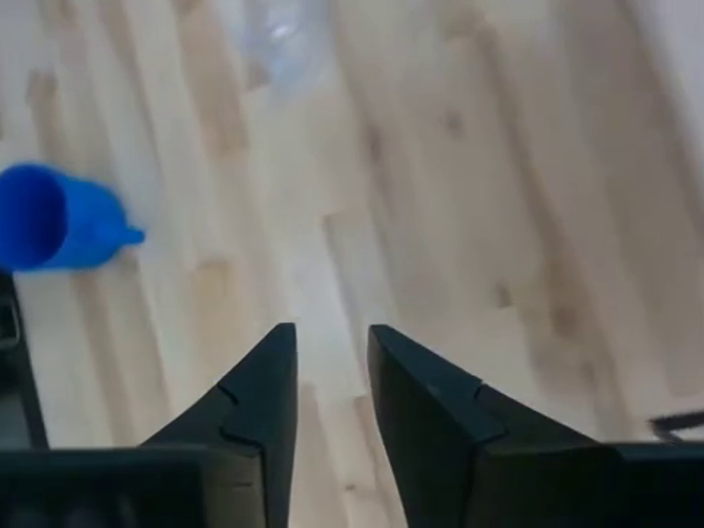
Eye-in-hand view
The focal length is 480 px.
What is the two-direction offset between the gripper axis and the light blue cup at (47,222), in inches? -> Left 9.7 in and down 2.6 in
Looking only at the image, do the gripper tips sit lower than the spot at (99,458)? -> No
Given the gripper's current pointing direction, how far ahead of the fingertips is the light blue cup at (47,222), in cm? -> 33.2 cm
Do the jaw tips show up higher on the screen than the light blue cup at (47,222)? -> No
